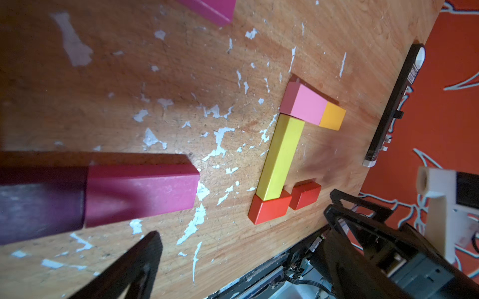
I need to move sideways to line up with the red block at pixel (305, 193), and the move is 9.1 cm right.
To be level with the matte magenta block at pixel (128, 191), the gripper must still advance 1.1 cm.
Along the gripper's own axes, the long yellow block at pixel (290, 126) is offset from the fingertips by 4.8 cm right, 2.8 cm up and 9.4 cm forward.
The approach depth from the fingertips to the orange block at pixel (265, 211) is about 7.6 cm.
The sideways and vertical offset from the gripper's axis to the matte magenta block at pixel (128, 191) is 6.4 cm left and 2.3 cm up.
To center on the orange block at pixel (265, 211), the arm must translate right.
To be level with the red block at pixel (305, 193), the gripper must still advance 12.4 cm.
